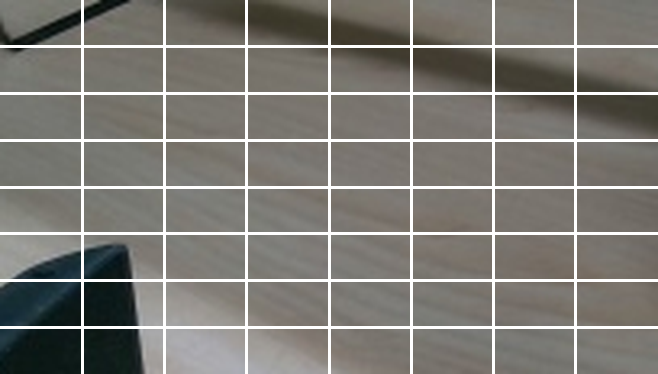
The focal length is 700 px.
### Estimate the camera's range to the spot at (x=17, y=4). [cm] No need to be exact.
The depth is 34 cm.

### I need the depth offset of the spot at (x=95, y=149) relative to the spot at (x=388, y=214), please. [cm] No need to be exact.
Roughly 4 cm farther from the camera.

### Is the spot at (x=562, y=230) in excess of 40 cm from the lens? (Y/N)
N

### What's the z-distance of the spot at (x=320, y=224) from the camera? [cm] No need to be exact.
19 cm from the camera.

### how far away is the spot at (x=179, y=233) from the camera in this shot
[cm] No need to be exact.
I'd say 19 cm.

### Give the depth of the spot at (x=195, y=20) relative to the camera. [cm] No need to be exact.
About 32 cm from the camera.

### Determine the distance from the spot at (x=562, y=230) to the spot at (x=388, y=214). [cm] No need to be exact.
Looks like 5 cm.

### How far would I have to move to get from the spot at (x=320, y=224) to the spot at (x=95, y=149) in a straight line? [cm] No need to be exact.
Close to 9 cm.

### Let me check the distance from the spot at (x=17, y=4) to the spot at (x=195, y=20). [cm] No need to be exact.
approx 8 cm

